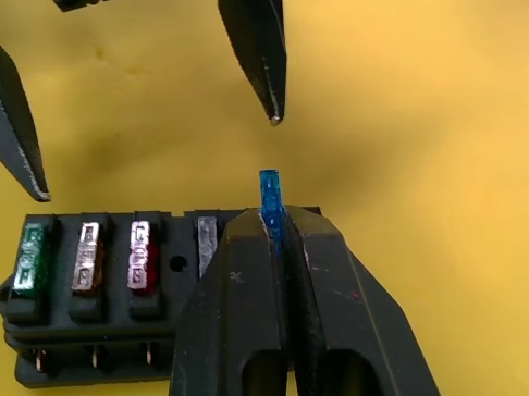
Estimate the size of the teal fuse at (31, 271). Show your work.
Real size ≈ 2.1 cm
Edge pixels: (27, 297), (41, 224)
Apparent size = √((41 − 27)² + (297 − 224)²) = 74 px
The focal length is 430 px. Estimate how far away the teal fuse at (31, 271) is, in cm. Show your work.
Distance from the camera = focal length × real size / apparent size = 430 × 2.1 / 74 = 12.2 cm
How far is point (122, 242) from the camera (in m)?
0.128
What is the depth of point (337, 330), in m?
0.061
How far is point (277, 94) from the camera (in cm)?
13.9
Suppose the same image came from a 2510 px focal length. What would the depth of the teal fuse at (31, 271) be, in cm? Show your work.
Distance from the camera = focal length × real size / apparent size = 2510 × 2.1 / 74 = 71.2 cm
